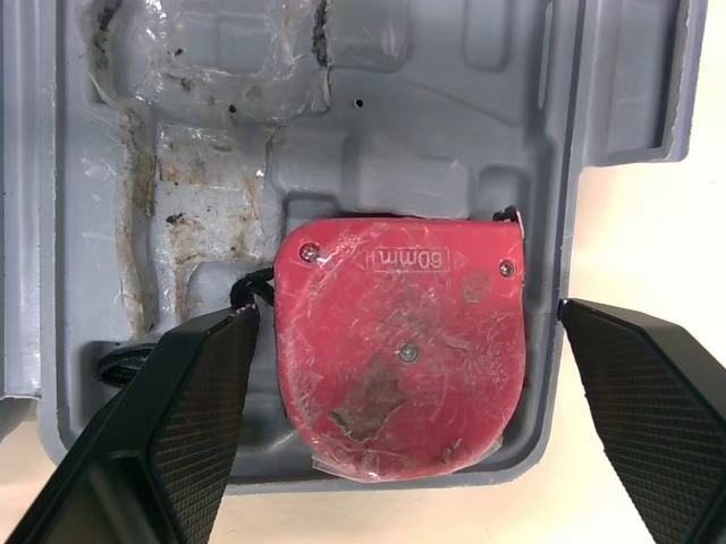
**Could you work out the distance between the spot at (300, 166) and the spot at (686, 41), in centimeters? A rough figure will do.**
As the crow flies, the spot at (300, 166) to the spot at (686, 41) is 9 centimeters.

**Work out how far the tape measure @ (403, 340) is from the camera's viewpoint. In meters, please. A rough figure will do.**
Looking through the camera, the tape measure @ (403, 340) is about 0.09 meters away.

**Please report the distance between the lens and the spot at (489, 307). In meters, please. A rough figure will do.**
Along the camera's viewing axis, the spot at (489, 307) is 0.10 meters out.

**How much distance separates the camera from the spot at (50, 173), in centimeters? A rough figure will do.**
The z-distance from the camera to the spot at (50, 173) is 10 centimeters.

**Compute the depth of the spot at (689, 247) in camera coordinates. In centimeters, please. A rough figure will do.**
Seen from the camera, the spot at (689, 247) lies at a depth of 13 centimeters.

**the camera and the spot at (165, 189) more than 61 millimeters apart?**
Yes

